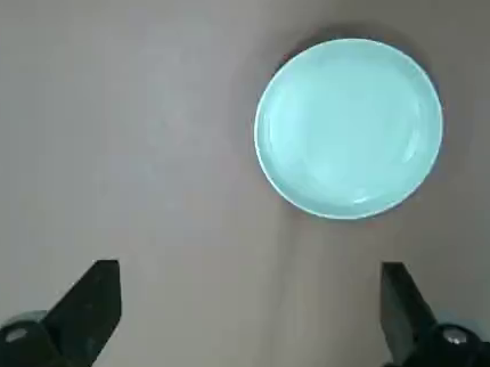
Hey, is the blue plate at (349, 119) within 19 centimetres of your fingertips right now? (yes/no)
No

